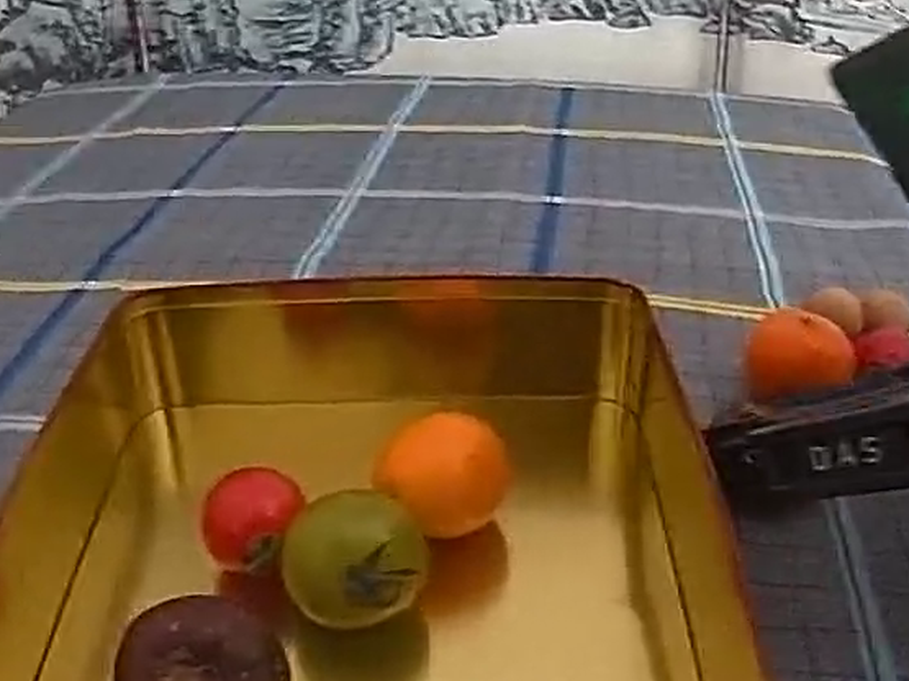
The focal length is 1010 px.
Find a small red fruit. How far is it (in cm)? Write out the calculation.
Position in the image: (248, 506)
Edges: (219, 566), (273, 469)
Apparent size = √((273 - 219)² + (566 - 469)²) = 111 px
Actual size ≈ 3.1 cm
Distance = focal length · actual size / apparent size = 1010 · 3.1 / 111 = 28.2 cm
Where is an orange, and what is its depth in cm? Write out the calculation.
Position in the image: (447, 469)
Edges: (402, 427), (494, 514)
Apparent size = √((494 - 402)² + (514 - 427)²) = 127 px
Actual size ≈ 3.6 cm
Distance = focal length · actual size / apparent size = 1010 · 3.6 / 127 = 28.6 cm
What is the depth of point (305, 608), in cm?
25.8
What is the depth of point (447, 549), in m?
0.30
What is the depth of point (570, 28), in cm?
76.4
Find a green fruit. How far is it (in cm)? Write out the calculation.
Position in the image: (356, 550)
Edges: (287, 591), (416, 527)
Apparent size = √((416 - 287)² + (591 - 527)²) = 144 px
Actual size ≈ 3.7 cm
Distance = focal length · actual size / apparent size = 1010 · 3.7 / 144 = 26.0 cm
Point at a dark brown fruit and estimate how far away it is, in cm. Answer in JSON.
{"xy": [202, 676], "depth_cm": 22.7}
